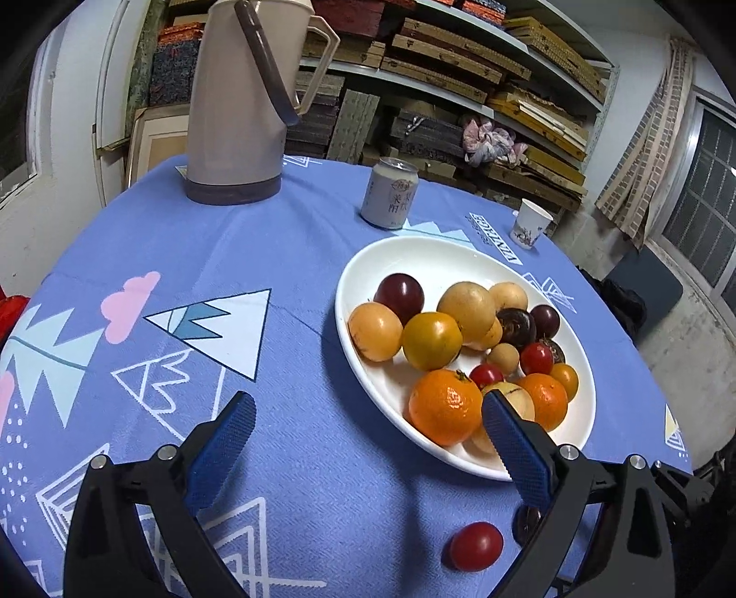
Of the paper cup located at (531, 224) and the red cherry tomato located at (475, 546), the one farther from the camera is the paper cup.
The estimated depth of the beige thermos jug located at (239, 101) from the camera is 242mm.
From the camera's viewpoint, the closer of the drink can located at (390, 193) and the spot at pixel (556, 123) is the drink can located at (390, 193).
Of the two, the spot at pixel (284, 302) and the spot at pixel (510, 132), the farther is the spot at pixel (510, 132).
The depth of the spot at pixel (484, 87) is 989mm.
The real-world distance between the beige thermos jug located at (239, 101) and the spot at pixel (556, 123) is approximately 1598mm.
